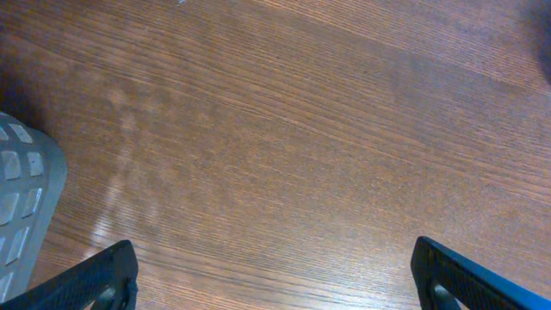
In this picture, the grey plastic basket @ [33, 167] is left of the gripper or right?
A) left B) right
A) left
Along the gripper's forward direction, how far do the fingertips have left to the grey plastic basket?
A) 8.9 inches B) 4.2 inches C) 0.9 inches D) 2.0 inches
B) 4.2 inches
